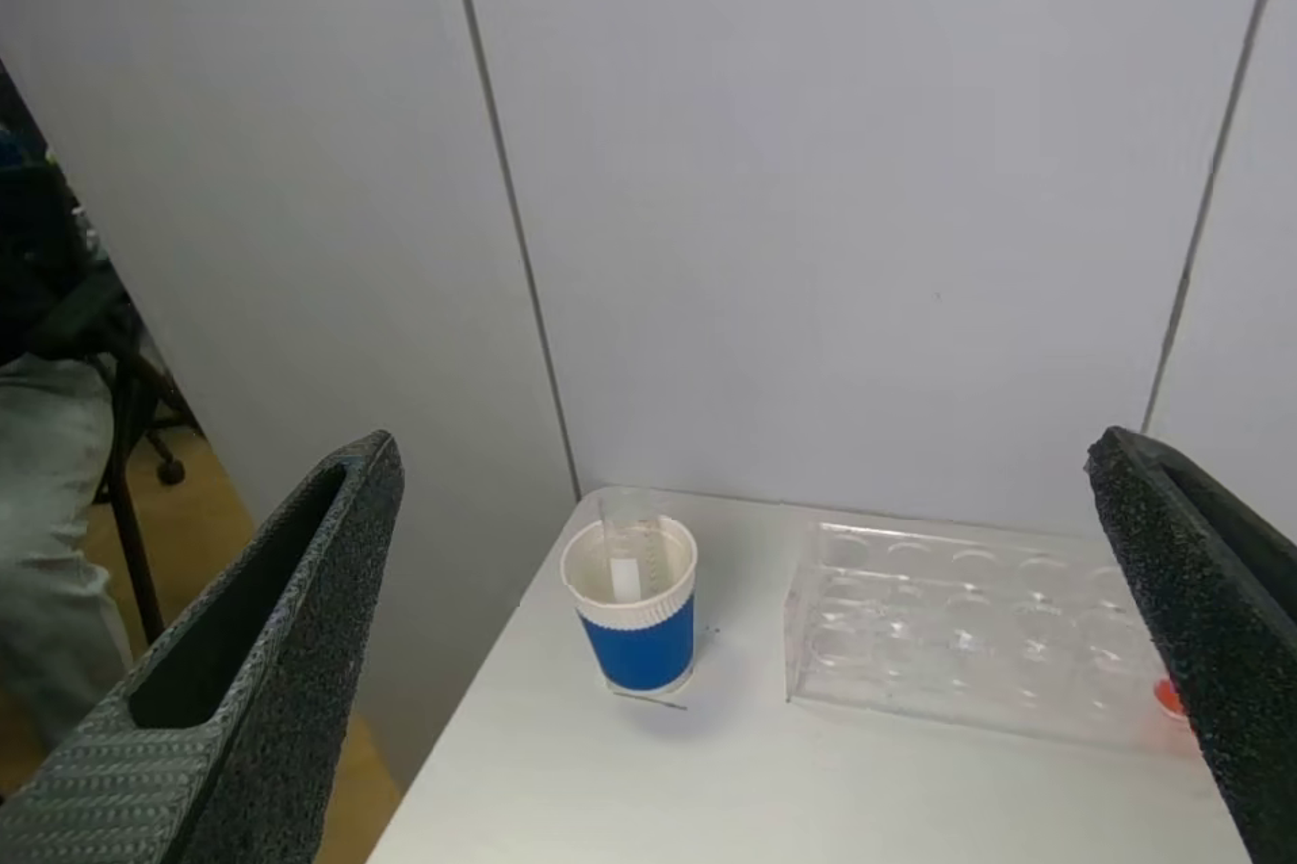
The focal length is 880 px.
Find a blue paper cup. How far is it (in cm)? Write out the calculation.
Position in the image: (642, 631)
Opposite edges: (576, 603), (692, 603)
Span in pixels = 692 − 576 = 116 px
True span ≈ 6.8 cm
Depth = focal length × true span ÷ span in pixels = 880 × 6.8 ÷ 116 = 51.6 cm
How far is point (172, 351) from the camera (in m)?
0.823
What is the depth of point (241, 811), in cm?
7.4
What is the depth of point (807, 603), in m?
0.543
